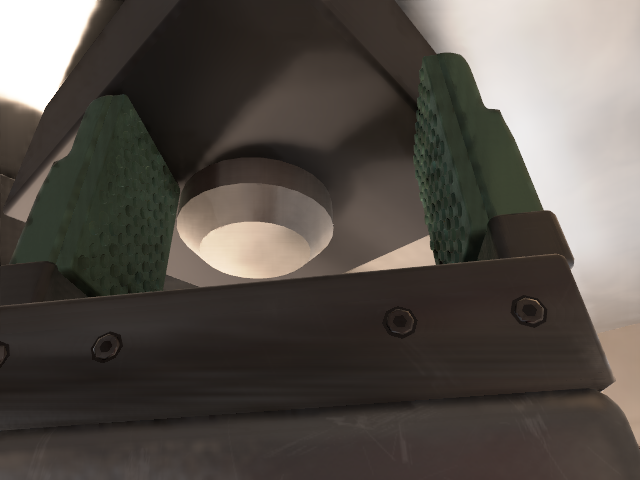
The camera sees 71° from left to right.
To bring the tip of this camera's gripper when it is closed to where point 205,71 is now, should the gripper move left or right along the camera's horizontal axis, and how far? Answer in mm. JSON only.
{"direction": "left", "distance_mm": 18}

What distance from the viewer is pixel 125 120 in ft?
0.366

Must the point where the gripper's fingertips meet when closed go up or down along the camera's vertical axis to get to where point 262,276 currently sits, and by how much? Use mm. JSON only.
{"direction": "down", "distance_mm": 44}

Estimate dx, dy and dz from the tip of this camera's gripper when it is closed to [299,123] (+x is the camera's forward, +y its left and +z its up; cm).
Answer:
(-0.2, -0.4, 0.2)

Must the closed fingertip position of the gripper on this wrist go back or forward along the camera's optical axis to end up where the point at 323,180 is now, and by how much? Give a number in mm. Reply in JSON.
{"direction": "forward", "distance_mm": 19}

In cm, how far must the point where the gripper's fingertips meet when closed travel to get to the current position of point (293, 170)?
1.5

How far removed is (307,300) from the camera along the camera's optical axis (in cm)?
6.7

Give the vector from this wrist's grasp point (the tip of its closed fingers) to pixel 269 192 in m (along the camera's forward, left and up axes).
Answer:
(0.005, 0.005, -0.017)

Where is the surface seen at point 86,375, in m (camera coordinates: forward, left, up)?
(0.065, 0.034, -0.019)

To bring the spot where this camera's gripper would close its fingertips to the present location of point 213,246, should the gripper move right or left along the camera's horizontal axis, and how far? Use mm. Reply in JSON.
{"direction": "left", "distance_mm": 24}

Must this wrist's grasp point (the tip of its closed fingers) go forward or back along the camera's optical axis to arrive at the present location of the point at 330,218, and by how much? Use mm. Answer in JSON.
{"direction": "forward", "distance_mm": 20}

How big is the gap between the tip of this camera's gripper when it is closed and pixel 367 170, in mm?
31

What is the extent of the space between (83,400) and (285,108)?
85 millimetres

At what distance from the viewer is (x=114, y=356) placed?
0.216 ft

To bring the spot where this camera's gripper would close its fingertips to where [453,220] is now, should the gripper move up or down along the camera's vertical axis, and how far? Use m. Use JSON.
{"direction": "down", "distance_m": 0.027}

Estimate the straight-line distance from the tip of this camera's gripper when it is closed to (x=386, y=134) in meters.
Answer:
0.029

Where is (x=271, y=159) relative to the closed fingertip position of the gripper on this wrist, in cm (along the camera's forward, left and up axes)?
(1.0, 0.5, -0.6)

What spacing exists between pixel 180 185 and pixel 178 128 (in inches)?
0.99

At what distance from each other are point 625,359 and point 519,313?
0.982m

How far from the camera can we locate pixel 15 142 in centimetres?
20.1
